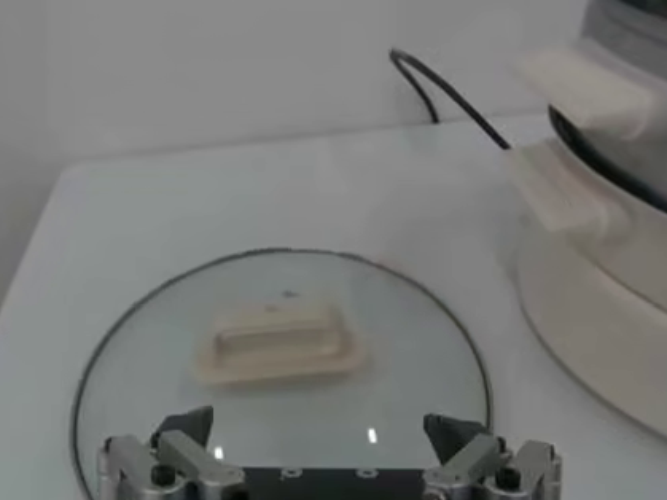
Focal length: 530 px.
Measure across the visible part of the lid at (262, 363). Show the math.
True size ≈ 27.9 cm
Endpoints: (87, 373), (474, 351)
Size in pixels = √((474 - 87)² + (373 - 351)²) = 388 px
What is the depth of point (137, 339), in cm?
39.7
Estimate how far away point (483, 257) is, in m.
0.451
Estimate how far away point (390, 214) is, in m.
0.500
